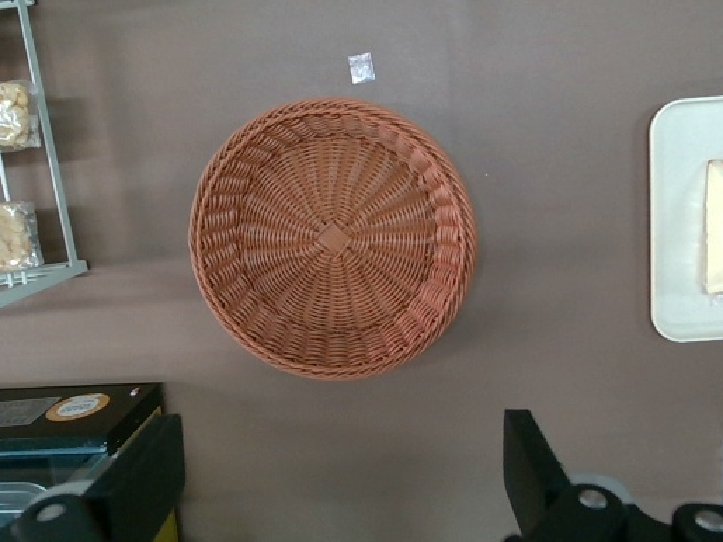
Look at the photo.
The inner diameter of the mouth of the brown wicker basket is 27 centimetres.
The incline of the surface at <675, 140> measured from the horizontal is 1 degree.
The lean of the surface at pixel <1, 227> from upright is 72 degrees.
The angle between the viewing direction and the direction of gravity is 14 degrees.
